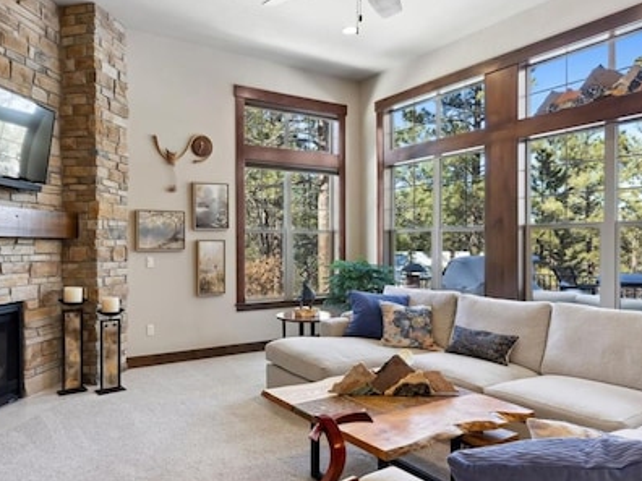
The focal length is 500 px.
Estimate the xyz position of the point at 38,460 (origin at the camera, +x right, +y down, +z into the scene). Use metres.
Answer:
(-1.66, 1.29, 2.70)

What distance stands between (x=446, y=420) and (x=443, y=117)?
4.19 metres

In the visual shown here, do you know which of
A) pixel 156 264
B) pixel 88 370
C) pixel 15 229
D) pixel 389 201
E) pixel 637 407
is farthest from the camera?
pixel 389 201

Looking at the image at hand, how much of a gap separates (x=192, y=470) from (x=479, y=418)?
1.53 m

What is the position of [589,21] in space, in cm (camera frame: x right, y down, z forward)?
(218, -180, 447)

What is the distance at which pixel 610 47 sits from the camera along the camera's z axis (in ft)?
14.6

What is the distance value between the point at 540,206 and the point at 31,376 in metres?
4.78

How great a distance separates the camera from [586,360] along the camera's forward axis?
3.34m

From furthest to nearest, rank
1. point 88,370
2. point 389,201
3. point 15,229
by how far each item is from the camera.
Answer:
point 389,201 → point 88,370 → point 15,229

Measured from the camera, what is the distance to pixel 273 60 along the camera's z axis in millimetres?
5928

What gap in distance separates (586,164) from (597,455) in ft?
13.3

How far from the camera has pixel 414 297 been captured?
460 centimetres

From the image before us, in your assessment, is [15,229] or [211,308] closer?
[15,229]

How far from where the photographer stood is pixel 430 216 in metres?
5.97

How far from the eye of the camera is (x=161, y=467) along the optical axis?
2684 mm

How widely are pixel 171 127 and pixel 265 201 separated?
144 cm

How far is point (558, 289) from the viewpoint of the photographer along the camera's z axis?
4834 millimetres

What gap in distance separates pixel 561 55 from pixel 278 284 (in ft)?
12.1

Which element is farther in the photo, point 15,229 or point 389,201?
point 389,201

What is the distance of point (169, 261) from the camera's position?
513 centimetres

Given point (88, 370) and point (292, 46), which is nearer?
point (88, 370)

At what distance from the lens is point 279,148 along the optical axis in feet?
19.9

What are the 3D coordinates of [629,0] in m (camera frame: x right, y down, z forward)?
(2.36, -1.85, 4.23)
